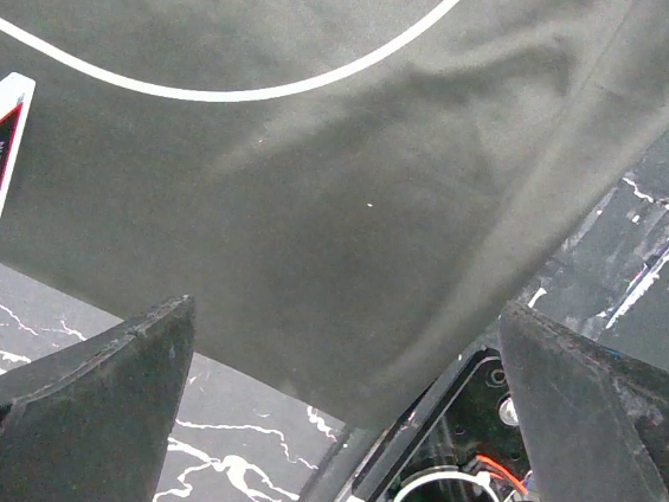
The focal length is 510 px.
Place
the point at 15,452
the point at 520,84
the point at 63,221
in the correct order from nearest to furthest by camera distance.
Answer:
the point at 15,452, the point at 520,84, the point at 63,221

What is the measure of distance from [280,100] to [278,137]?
0.017 metres

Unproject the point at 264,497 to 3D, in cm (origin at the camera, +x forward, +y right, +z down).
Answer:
(31.5, -4.2, 15.1)

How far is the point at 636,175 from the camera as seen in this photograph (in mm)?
248

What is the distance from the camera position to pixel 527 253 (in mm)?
261

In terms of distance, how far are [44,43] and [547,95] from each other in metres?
0.229

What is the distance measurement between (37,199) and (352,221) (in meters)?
0.154

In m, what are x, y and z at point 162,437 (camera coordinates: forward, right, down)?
(0.127, -0.042, 0.046)

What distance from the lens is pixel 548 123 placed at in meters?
0.239

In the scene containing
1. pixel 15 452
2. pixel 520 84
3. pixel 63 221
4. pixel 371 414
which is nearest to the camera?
pixel 15 452

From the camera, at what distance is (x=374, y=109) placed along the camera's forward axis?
23.7 cm

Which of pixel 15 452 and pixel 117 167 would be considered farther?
pixel 117 167

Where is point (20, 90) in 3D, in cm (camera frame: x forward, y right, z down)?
(23.1, -14.0, -7.2)

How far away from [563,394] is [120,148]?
219 millimetres

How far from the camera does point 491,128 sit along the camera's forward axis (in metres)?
0.240

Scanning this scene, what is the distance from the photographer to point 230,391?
28.8cm

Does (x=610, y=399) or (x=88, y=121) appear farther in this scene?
(x=88, y=121)

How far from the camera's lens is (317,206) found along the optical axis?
25.2cm

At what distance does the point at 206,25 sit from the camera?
22.6cm

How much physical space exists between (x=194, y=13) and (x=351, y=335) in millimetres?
173

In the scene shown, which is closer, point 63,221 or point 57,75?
point 57,75

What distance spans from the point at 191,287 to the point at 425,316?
0.406ft

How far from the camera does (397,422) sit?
298 millimetres
